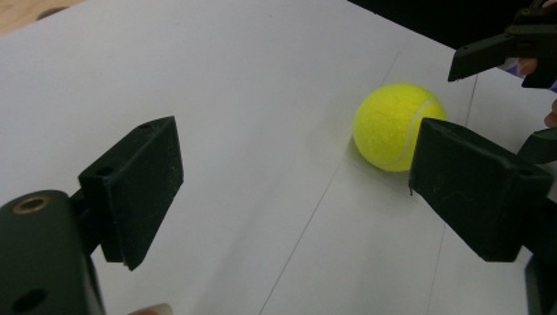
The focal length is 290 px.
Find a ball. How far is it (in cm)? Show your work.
Position in the image: (394, 129)
Edges: (367, 161), (421, 87)
Size in pixels = √((421 - 367)² + (161 - 87)²) = 92 px
Real size ≈ 6.5 cm
Depth = focal length × real size / size in pixels = 290 × 6.5 / 92 = 20.5 cm
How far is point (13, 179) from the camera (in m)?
0.179
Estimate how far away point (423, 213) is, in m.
0.222
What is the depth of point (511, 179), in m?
0.061
